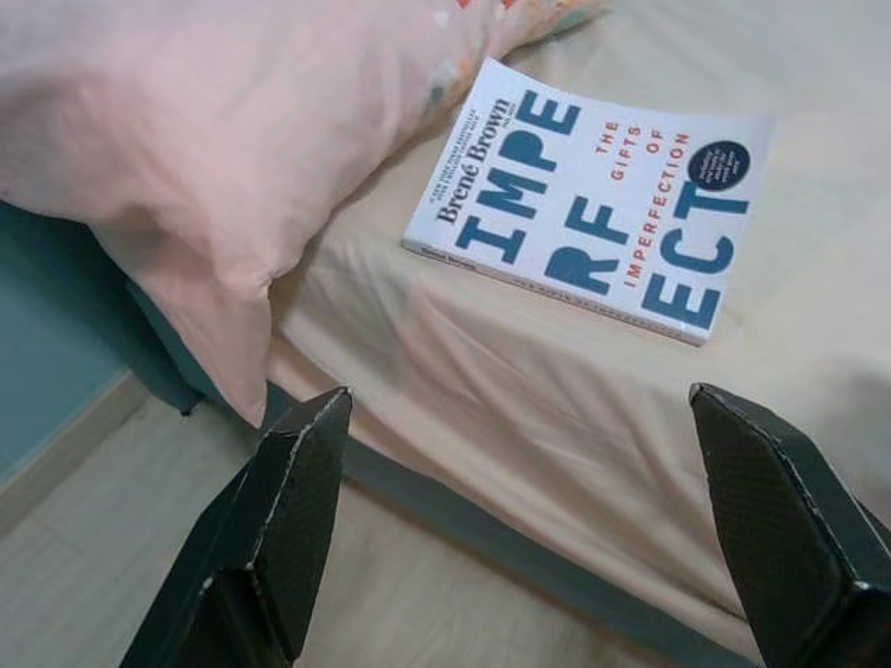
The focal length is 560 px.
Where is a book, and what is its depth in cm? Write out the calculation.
Location: (593, 194)
Edges: (449, 137), (742, 234)
Span in pixels = √((742 - 449)² + (234 - 137)²) = 309 px
Physical span ≈ 19.3 cm
Depth = focal length × physical span / span in pixels = 560 × 19.3 / 309 = 35.0 cm
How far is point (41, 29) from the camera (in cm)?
28.6
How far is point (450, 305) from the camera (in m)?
0.34
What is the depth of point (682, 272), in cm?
33.0
